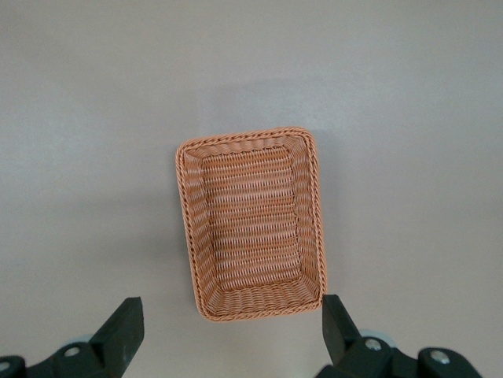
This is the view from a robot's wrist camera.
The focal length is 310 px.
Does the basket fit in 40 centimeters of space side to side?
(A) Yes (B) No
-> (A) Yes
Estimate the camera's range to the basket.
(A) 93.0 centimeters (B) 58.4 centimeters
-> (B) 58.4 centimeters
